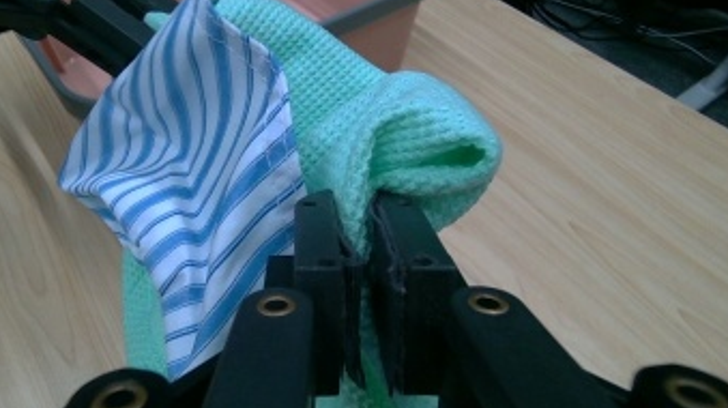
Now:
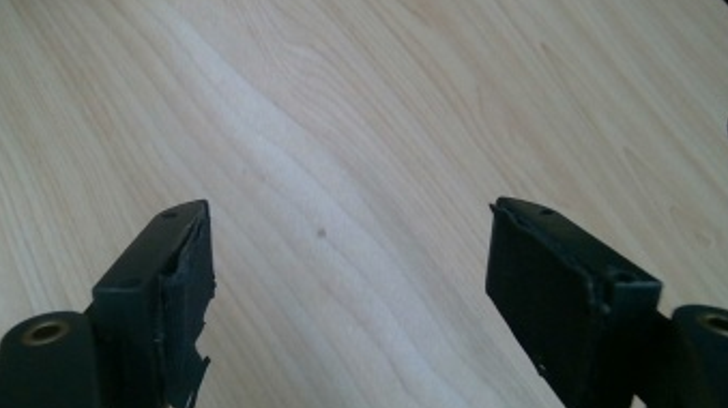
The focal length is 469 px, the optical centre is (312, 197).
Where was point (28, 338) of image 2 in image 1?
on the gripper
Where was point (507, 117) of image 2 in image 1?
[551, 301]
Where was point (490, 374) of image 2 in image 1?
out of view
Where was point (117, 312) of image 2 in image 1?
on the gripper
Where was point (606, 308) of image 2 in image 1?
on the gripper
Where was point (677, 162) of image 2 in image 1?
out of view
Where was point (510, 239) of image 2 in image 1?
on the gripper
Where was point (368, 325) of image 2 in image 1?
out of view
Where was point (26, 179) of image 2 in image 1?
out of view
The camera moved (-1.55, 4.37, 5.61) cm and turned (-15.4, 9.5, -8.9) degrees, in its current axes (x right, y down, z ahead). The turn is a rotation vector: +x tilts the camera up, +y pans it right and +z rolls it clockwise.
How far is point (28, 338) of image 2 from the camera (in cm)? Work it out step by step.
Match in image 1: it moves with the camera, so can't triangulate
Estimated depth ≈ 6.2 cm
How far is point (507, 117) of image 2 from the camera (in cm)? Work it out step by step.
Match in image 1: (551, 301)
Lens distortion: small
Without the rotation = (551, 301) rotated by (15.4, -9.5, 8.9) degrees = (447, 198)
Shift in y = 198 - 117 = 81 px
Pixels from centre = 198 - 197 = 1 px
Depth = (focal length · move down - pixels from centre · move ahead) / shift = (469 · 4.37 - 1 · 5.61) / 81 = (2049.53 - 5.61) / 81 = 2043.92 / 81 = 25.2 cm
